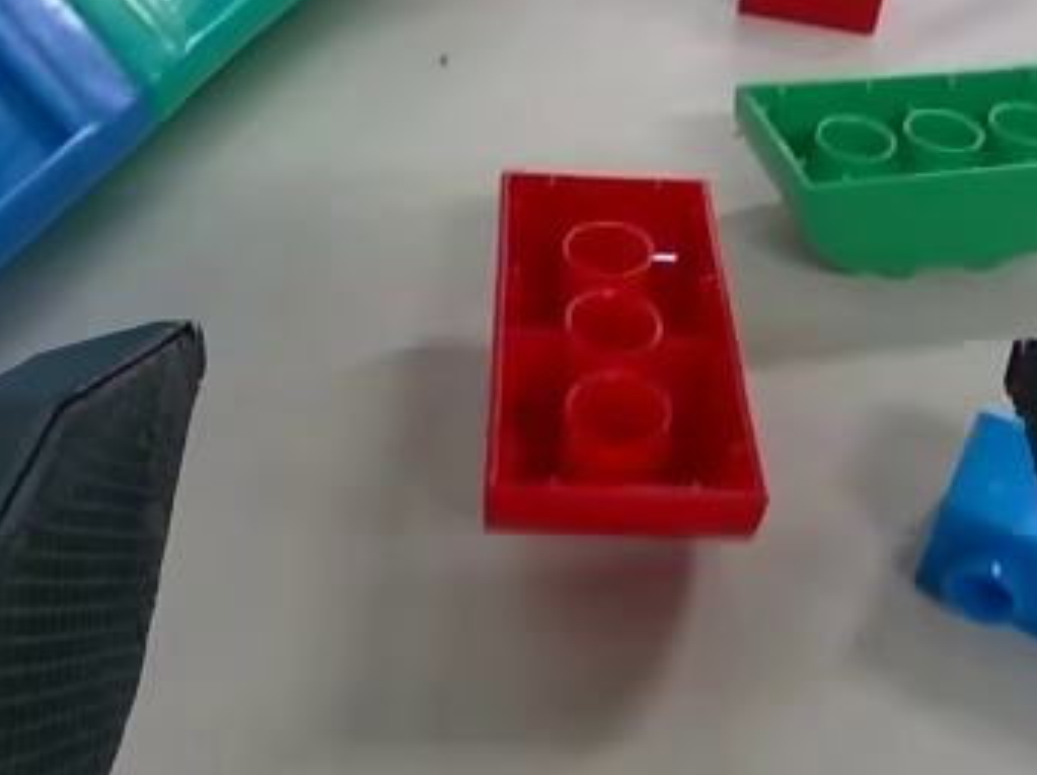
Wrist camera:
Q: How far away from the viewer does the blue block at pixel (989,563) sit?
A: 14.2 cm
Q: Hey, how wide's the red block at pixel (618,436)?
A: 3.1 cm
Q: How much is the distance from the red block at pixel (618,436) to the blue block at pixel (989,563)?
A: 4.7 cm
